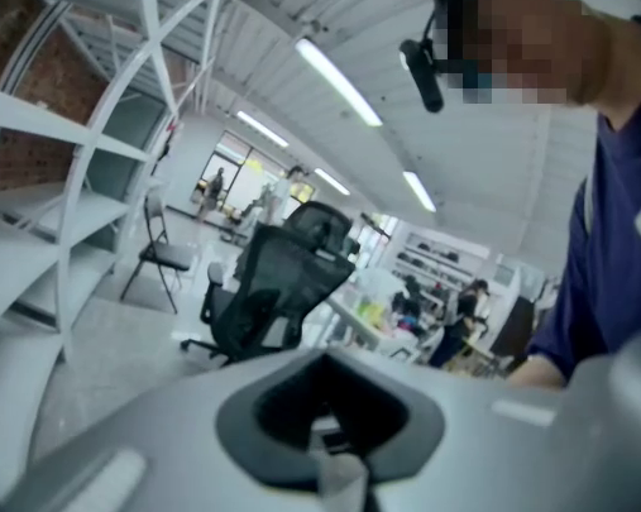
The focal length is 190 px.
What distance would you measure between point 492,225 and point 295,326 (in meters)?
3.971

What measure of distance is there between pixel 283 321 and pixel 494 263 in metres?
4.245

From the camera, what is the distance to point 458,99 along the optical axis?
4.036ft

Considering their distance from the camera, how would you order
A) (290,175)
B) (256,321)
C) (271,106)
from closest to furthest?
(256,321)
(290,175)
(271,106)

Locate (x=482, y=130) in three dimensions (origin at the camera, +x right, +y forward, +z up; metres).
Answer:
(1.644, 1.377, 1.273)

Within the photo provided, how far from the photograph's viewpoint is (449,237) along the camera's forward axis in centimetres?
374.9

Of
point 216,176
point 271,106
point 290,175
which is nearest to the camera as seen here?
point 290,175

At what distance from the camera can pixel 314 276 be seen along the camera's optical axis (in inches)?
32.00

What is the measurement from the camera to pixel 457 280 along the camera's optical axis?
10.836 feet

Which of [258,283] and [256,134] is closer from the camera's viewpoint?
[258,283]

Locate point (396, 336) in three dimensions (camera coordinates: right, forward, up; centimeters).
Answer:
(38.1, 88.3, -40.9)

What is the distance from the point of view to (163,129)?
1009 millimetres

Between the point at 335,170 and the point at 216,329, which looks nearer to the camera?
the point at 216,329

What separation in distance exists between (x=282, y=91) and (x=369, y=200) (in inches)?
114.89

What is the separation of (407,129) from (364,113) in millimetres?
755

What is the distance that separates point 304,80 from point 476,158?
7.748ft

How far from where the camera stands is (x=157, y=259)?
104.9 centimetres

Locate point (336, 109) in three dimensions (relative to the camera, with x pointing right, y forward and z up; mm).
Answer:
(230, 2279, 2059)

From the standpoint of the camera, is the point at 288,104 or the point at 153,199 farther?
the point at 288,104

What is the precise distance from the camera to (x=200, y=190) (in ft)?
12.901

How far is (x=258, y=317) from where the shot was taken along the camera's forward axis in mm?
817

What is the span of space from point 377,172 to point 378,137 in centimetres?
144.7

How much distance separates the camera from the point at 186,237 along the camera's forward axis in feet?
9.331
